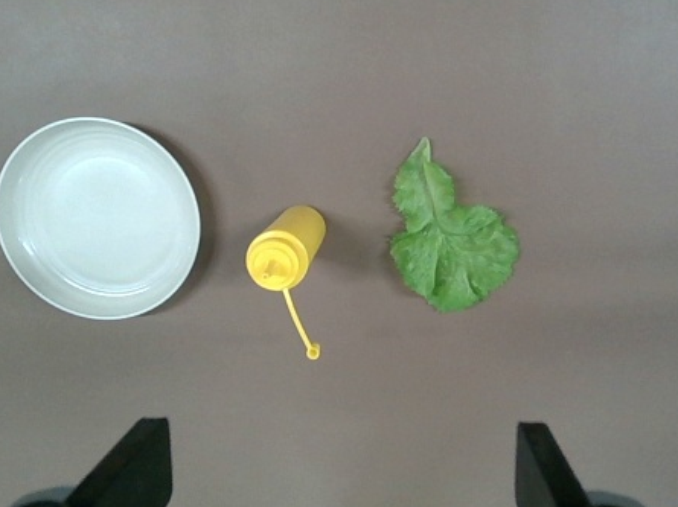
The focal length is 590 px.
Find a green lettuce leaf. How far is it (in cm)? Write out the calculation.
Pixel: (456, 250)
Edge pixels: (395, 189), (492, 290)
Size in pixels = sqrt((492 - 395)^2 + (290 - 189)^2) = 140 px
Actual size: about 14.0 cm
Depth = focal length * actual size / size in pixels = 590 * 14.0 / 140 = 59.0 cm
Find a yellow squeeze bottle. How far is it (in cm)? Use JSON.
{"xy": [281, 256], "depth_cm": 43.6}
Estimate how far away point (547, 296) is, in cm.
59.9
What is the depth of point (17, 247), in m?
0.574
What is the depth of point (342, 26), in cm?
55.0
